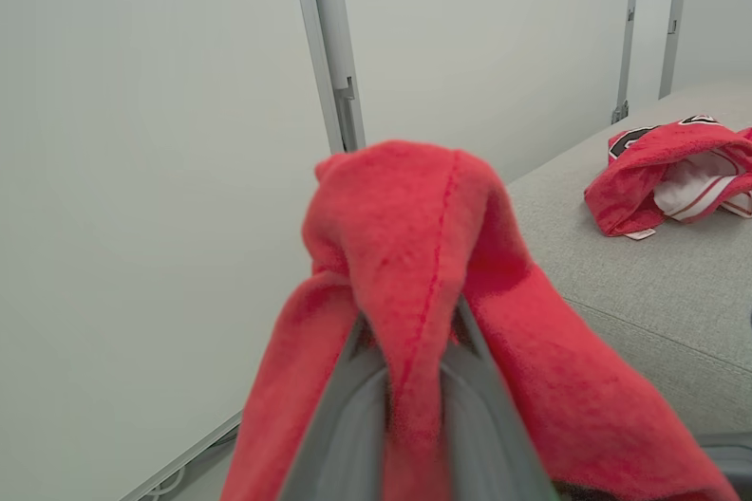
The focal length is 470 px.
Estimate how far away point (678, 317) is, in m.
0.39
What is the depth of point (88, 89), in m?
0.47
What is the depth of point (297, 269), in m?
0.72
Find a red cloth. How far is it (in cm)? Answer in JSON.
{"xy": [597, 431], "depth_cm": 10.1}
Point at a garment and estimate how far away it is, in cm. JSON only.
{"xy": [689, 167], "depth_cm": 45.7}
